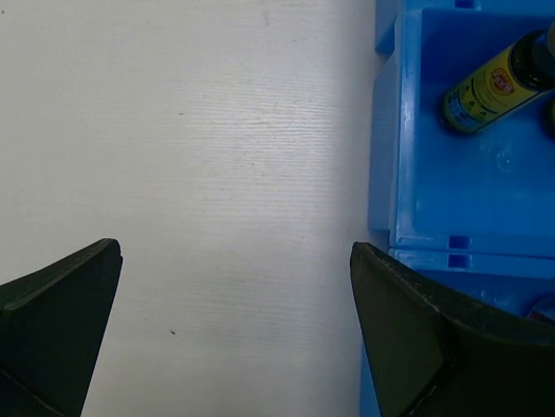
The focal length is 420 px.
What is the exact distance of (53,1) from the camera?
0.351 metres

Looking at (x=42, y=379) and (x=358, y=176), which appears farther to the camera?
(x=358, y=176)

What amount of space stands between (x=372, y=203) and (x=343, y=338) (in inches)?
4.39

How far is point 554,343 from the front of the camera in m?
0.055

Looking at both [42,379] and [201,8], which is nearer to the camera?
[42,379]

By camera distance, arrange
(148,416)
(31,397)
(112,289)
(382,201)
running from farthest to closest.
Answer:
(148,416), (382,201), (112,289), (31,397)

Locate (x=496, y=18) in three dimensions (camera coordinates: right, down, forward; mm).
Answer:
(129, -112, 252)

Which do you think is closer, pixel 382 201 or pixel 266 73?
pixel 382 201

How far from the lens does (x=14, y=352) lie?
8.1 centimetres

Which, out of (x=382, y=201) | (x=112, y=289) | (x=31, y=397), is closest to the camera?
(x=31, y=397)

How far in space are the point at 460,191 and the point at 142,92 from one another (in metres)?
0.280

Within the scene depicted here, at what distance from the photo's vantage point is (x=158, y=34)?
35.2 centimetres

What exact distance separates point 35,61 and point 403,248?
340 millimetres

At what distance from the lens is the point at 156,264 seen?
1.119 feet

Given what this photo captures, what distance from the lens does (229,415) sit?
33.6 cm

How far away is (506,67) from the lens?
0.260 meters

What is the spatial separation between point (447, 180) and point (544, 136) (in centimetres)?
8.9

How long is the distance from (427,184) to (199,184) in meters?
0.189

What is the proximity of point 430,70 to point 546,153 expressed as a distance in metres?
0.123

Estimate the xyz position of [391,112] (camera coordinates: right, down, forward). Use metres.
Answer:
(0.071, -0.060, 0.264)

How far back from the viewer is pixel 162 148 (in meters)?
0.347

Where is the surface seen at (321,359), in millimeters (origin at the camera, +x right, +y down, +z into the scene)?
(36, 122, 341)

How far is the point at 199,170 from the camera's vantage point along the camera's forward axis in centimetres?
34.6
